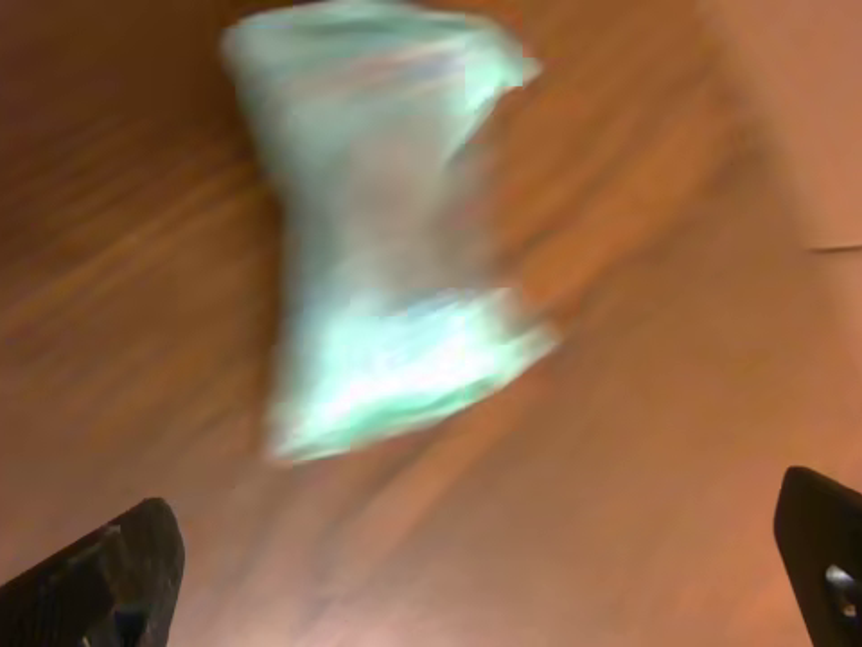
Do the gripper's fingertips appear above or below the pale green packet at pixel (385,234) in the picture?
below
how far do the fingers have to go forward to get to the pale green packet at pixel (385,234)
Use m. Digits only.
0.110
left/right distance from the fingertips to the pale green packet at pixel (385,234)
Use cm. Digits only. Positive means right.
-2.5
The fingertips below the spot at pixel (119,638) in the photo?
no
